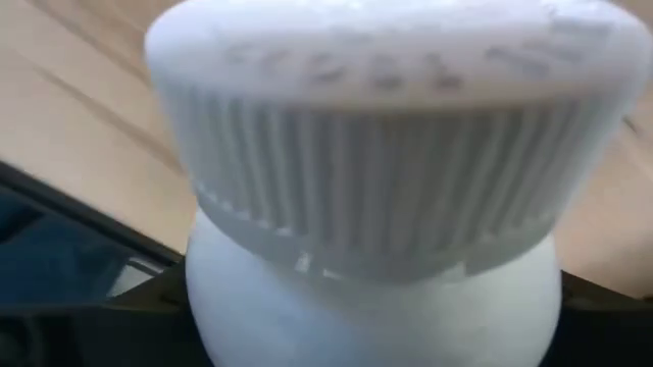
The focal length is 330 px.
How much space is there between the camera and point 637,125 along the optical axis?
75 mm

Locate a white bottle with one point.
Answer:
(372, 174)

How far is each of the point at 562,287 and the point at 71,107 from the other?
128mm

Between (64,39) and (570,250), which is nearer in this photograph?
(64,39)

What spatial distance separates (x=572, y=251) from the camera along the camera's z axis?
0.335ft

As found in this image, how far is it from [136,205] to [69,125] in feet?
0.107

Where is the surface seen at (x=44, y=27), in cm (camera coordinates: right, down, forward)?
(-6.8, -3.8, 7.9)

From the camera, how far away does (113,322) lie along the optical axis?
0.039 m

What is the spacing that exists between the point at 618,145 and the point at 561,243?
1.39 inches

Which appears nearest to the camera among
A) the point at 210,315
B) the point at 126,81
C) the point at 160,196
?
the point at 210,315

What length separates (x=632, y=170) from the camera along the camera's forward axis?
8.2 cm

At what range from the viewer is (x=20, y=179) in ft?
0.383

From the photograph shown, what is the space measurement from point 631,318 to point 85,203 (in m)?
0.151

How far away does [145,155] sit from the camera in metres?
0.101

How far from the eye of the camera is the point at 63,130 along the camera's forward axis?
99mm

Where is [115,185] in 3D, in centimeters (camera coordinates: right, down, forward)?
(-7.1, 0.0, 11.1)

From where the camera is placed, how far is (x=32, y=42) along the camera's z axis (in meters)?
0.082

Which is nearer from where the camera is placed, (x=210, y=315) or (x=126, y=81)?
(x=210, y=315)
